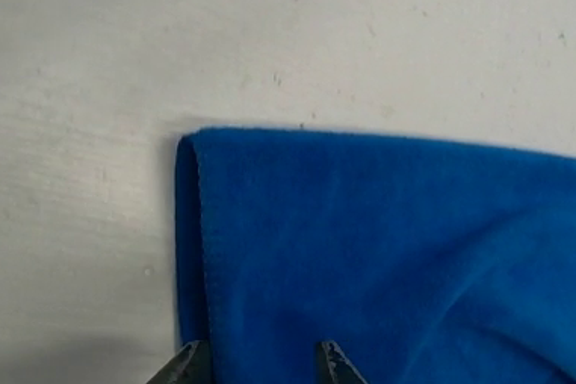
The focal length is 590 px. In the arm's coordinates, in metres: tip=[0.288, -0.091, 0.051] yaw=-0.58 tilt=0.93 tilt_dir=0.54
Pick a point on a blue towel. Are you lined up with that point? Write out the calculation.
Blue towel: at (535, 301)
Going straight down, the gripper lands at: (197, 322)
Offset right in the image ≈ 0.157 m
Offset up in the image ≈ -0.002 m
Image right, in the arm's axes = (cos(yaw), sin(yaw)) = (cos(-0.58), sin(-0.58)) = (0.836, -0.548)
Image up, in the arm's axes = (-sin(yaw), cos(yaw)) = (0.548, 0.836)
Move = offset right * image right + offset up * image up = 0.157 * (0.836, -0.548) + (-0.002) * (0.548, 0.836) = (0.130, -0.088) m
Goal = tip + move = (0.288, -0.091) + (0.130, -0.088) = (0.418, -0.179) m
Distance to move = sqrt(0.130^2 + (-0.088)^2) = 0.157 m
Lined up (within 0.02 m)? 0.157 >= 0.02, so no
